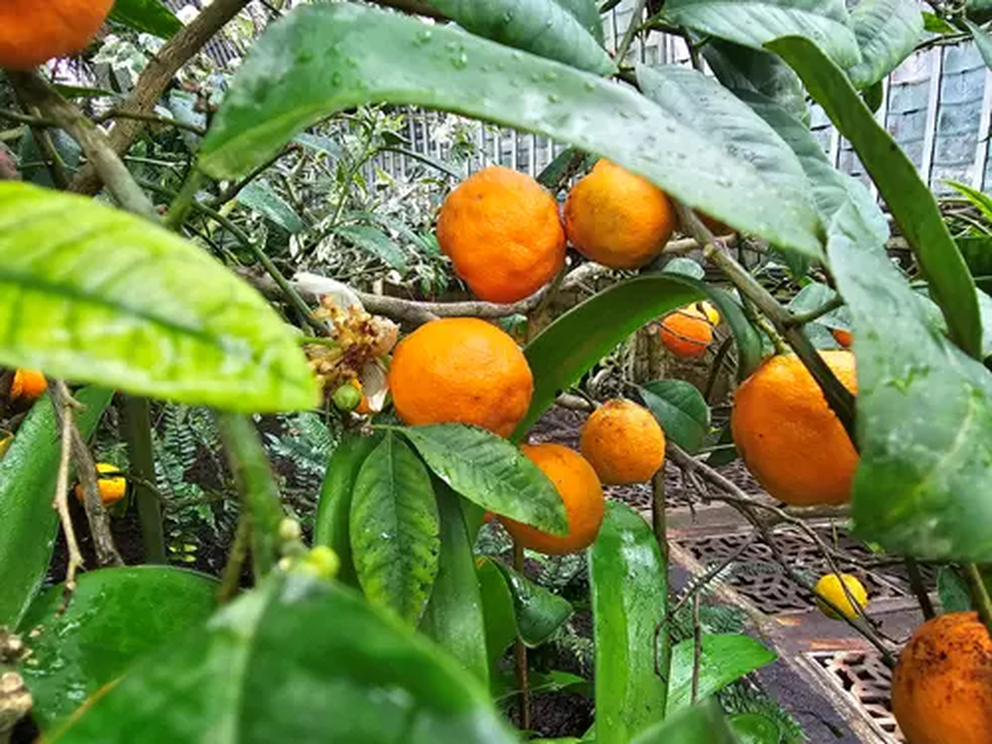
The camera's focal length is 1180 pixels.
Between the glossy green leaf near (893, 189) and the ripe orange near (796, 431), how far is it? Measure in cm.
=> 10.6 cm
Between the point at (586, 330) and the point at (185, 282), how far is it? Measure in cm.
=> 32.4 cm
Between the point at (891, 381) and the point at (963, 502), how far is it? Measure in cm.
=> 4.0 cm
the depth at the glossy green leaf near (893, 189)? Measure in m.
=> 0.377 m
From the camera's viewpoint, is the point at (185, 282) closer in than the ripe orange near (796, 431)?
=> yes
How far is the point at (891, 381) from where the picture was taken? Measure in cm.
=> 31.9 cm
